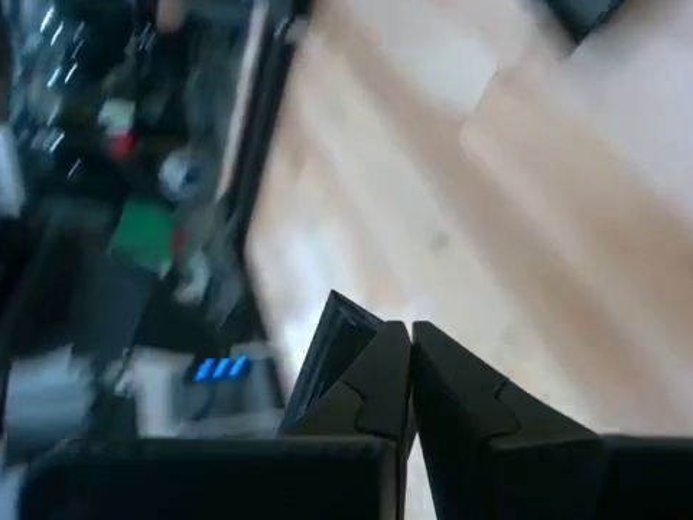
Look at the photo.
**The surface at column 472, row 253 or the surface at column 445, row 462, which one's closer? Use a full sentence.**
For the surface at column 445, row 462 versus the surface at column 472, row 253, closer to the camera is the surface at column 445, row 462.

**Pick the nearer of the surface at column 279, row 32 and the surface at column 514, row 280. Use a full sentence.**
Between the surface at column 514, row 280 and the surface at column 279, row 32, the nearer to the camera turns out to be the surface at column 514, row 280.

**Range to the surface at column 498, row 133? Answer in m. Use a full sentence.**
The picture puts the surface at column 498, row 133 at a depth of 0.238 meters.

